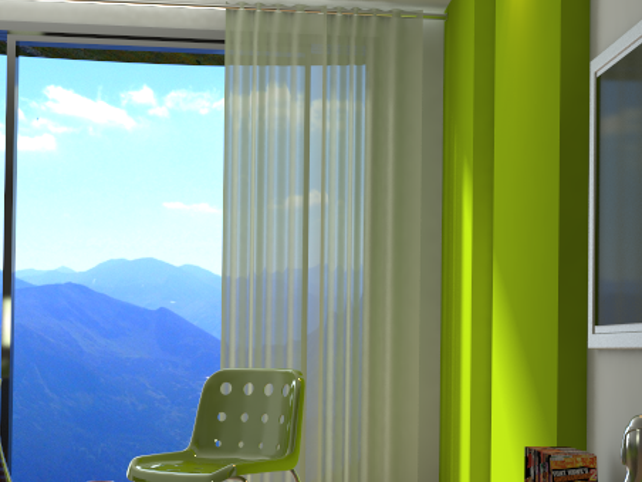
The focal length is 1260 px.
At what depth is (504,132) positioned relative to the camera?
16.7 ft

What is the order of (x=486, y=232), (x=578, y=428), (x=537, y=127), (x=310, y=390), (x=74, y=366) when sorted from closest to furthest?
(x=578, y=428)
(x=537, y=127)
(x=486, y=232)
(x=310, y=390)
(x=74, y=366)

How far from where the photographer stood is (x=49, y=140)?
1273cm

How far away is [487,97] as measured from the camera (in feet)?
19.1

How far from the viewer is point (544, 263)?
4356mm

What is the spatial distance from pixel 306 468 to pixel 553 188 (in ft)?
8.74

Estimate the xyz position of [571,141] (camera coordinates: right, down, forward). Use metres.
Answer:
(0.84, -0.33, 4.20)

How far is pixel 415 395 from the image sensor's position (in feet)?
21.1

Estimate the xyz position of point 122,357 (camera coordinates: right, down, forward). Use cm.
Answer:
(-196, 116, 1264)

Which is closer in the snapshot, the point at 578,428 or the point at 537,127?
the point at 578,428

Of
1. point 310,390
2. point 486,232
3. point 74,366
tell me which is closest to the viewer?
point 486,232

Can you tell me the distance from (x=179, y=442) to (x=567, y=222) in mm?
8956

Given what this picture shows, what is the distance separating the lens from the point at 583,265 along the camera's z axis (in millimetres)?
4166

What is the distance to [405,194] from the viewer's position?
6551 millimetres

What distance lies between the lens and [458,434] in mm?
6009

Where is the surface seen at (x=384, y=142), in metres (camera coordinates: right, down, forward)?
(0.33, -0.51, 6.59)

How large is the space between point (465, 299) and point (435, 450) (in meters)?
1.06

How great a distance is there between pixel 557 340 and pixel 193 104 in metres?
9.15

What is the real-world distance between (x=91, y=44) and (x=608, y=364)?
3.75 meters

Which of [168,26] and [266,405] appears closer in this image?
[266,405]

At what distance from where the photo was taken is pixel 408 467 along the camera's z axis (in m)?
6.42

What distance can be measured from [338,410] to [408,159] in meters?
1.34

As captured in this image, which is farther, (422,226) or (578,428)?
(422,226)
